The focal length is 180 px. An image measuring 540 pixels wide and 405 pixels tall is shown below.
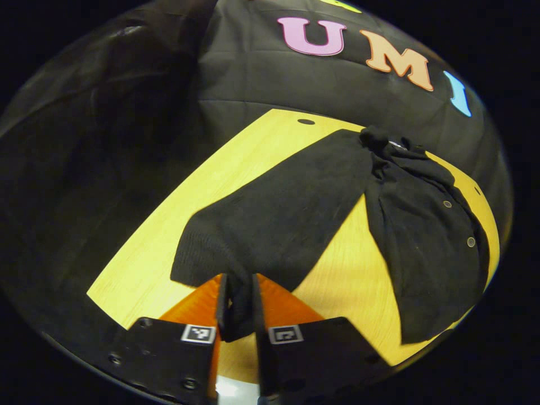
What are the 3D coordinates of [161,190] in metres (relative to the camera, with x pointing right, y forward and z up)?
(-0.386, 0.550, 0.051)

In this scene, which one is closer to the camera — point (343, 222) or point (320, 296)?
point (320, 296)

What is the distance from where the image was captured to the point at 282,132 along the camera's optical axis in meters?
0.366

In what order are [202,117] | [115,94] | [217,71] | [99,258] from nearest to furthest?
[115,94] → [99,258] → [217,71] → [202,117]

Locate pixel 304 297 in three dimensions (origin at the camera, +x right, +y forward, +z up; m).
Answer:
(0.030, 0.123, -0.086)

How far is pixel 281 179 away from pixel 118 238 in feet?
1.573

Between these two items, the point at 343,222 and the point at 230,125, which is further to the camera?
the point at 230,125

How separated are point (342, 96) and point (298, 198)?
0.683 m

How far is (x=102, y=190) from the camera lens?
288 millimetres

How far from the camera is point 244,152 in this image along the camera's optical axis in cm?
28.3

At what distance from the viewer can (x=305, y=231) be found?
0.562ft

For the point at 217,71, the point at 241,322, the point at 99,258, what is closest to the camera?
the point at 241,322

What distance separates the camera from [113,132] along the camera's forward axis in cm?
27.8

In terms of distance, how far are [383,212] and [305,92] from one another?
2.252 ft

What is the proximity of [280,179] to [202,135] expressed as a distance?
0.732 meters

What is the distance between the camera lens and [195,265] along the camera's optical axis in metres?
0.130

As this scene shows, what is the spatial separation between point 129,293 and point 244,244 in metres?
0.119

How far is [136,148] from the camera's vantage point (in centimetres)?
38.2

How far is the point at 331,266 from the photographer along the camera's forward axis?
14.7 cm

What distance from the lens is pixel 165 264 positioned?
12.7 centimetres

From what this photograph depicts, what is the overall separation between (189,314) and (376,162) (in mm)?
326

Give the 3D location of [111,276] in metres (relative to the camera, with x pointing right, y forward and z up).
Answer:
(-0.143, 0.102, -0.080)

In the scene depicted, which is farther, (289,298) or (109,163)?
(109,163)
